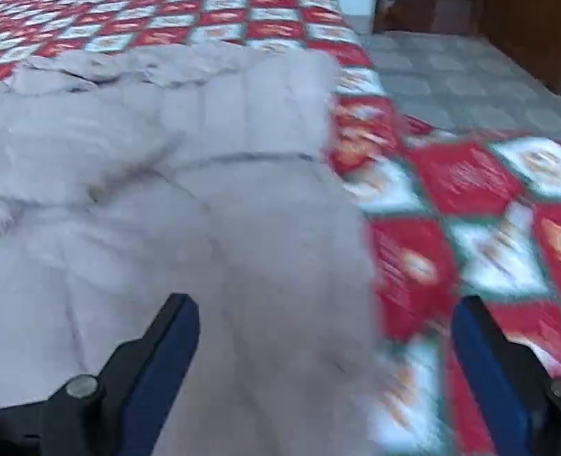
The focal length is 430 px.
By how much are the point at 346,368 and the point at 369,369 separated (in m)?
0.013

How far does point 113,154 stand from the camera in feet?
1.125

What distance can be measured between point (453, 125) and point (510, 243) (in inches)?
56.49

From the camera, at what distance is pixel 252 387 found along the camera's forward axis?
0.193 m

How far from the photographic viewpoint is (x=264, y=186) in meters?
0.282

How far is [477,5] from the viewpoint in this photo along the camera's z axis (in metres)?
2.414

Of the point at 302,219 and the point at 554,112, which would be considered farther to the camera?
the point at 554,112

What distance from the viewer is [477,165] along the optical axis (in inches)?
12.94

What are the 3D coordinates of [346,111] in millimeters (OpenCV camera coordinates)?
(67, -119, 426)

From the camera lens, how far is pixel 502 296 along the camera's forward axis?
25.3 centimetres

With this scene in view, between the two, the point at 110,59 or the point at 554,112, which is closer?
the point at 110,59

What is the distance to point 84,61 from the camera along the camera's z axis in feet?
1.596

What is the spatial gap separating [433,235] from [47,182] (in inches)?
12.14

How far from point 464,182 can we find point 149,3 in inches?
31.52

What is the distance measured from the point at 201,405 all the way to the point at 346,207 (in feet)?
0.513

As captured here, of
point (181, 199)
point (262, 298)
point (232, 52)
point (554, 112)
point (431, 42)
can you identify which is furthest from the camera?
point (431, 42)

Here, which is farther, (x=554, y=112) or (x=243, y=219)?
(x=554, y=112)

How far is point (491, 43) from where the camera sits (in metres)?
2.295

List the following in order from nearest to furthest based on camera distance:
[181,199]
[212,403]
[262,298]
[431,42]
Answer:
[212,403]
[262,298]
[181,199]
[431,42]

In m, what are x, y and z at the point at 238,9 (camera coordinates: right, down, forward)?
(-0.088, -0.411, 0.741)

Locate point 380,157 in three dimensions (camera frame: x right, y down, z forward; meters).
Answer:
(0.083, -0.058, 0.349)

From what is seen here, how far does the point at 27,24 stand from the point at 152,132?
75.3 centimetres

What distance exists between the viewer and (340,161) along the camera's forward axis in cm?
35.0
